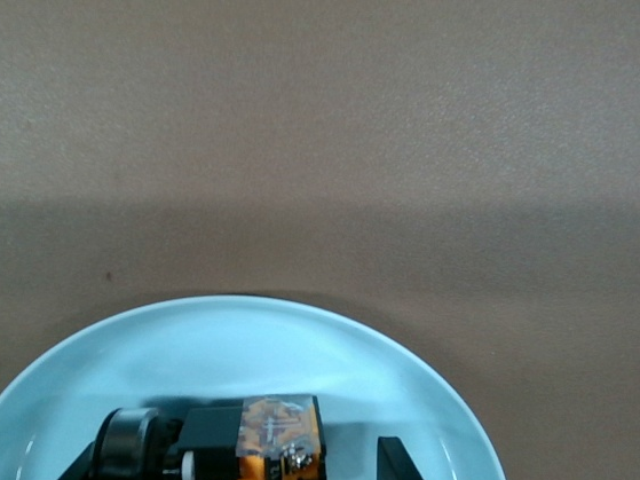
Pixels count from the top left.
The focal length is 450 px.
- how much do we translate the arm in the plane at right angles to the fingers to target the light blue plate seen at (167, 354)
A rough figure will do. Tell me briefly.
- 3 cm to the left and 4 cm up.
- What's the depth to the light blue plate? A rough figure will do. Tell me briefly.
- The camera is 15 cm from the light blue plate.
